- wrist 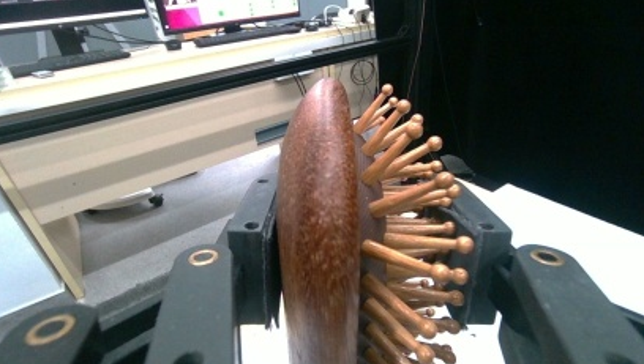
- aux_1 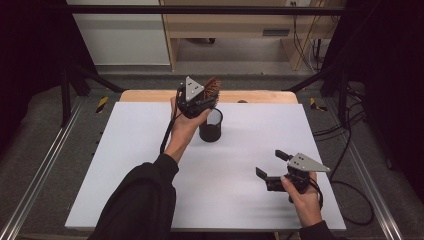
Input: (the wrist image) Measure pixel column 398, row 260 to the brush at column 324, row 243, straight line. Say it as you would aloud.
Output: Twenty-three millimetres.
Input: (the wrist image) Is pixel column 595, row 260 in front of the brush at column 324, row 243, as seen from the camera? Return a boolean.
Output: False
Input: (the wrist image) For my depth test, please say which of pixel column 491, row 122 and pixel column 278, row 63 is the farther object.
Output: Pixel column 491, row 122.
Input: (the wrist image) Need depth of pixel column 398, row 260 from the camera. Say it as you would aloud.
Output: Seventy-seven millimetres.
